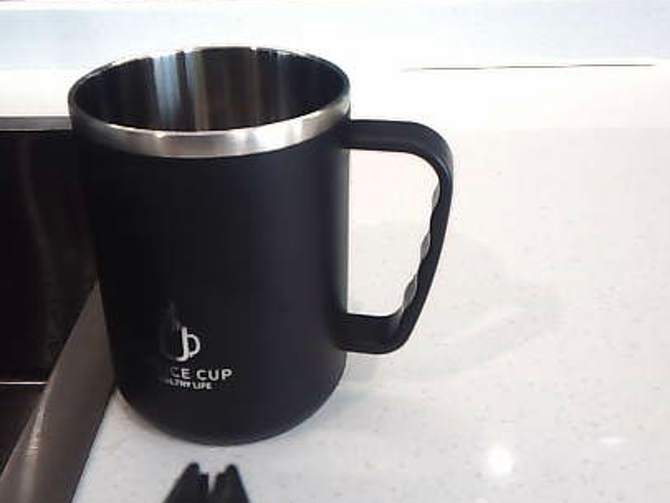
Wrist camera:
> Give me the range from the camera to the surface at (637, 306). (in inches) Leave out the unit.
12.5
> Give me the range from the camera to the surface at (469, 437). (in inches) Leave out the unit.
9.9
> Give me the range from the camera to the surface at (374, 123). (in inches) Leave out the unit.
8.6
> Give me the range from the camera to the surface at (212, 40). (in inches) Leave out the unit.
22.6
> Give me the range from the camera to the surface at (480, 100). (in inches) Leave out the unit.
21.0
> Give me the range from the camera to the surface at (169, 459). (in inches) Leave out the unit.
9.4
